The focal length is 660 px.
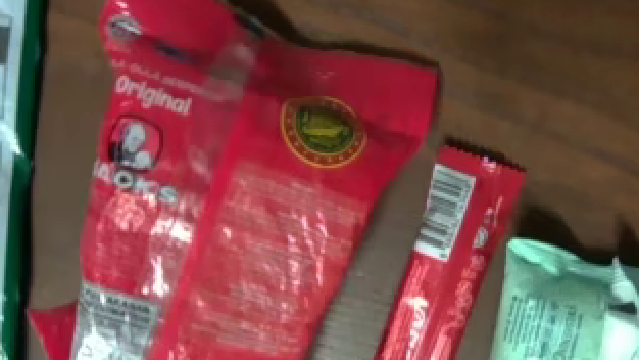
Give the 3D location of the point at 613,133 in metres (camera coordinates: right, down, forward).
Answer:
(0.108, -0.017, 0.238)

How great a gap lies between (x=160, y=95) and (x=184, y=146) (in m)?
0.017

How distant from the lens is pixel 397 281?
25.4 centimetres

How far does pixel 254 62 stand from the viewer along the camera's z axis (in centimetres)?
23.0

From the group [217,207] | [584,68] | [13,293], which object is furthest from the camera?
[13,293]

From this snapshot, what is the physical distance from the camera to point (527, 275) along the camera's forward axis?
0.227m

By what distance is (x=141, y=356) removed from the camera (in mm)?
222

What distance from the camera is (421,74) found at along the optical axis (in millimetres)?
240

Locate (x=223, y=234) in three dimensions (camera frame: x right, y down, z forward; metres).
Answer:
(-0.031, 0.018, 0.220)

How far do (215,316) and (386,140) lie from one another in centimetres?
8.3

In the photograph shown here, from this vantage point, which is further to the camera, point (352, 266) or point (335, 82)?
point (352, 266)

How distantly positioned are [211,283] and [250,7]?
4.09 inches

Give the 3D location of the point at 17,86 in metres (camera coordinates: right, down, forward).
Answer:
(-0.114, -0.034, 0.264)

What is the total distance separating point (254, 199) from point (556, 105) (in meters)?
0.115

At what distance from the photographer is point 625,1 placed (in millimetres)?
234

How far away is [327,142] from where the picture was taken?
0.724ft

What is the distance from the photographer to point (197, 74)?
0.218 meters

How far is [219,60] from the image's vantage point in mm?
225

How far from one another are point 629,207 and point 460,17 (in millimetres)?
94

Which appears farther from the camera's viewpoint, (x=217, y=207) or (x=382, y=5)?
(x=382, y=5)

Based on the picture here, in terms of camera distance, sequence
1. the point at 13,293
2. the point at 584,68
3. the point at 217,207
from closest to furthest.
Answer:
the point at 217,207, the point at 584,68, the point at 13,293

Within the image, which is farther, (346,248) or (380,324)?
(380,324)

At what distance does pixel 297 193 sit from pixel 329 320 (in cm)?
6.6
